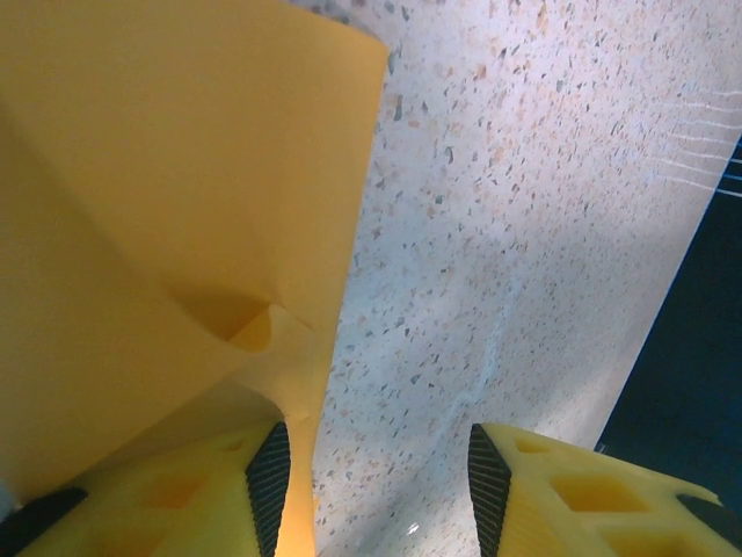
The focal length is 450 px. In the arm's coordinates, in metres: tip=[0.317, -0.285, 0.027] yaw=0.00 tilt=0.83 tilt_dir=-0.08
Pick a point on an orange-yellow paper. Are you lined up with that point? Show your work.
Orange-yellow paper: at (187, 147)
Spot straight below the gripper: (324, 403)
Error right in the image ≈ -0.020 m
Error up in the image ≈ 0.062 m
Image right, in the arm's axes = (cos(yaw), sin(yaw)) = (cos(0.00), sin(0.00)) = (1.000, 0.000)
Image up, in the arm's axes = (-sin(yaw), cos(yaw)) = (0.000, 1.000)
Move = error right × image right + error up × image up = -0.020 × (1.000, 0.000) + 0.062 × (0.000, 1.000) = (-0.020, 0.062) m
New position = tip + move = (0.317, -0.285) + (-0.020, 0.062) = (0.297, -0.223) m
Distance to move = √((-0.020)² + 0.062²) = 0.065 m
Lined up (within 0.02 m)? 0.065 ≥ 0.02, so no
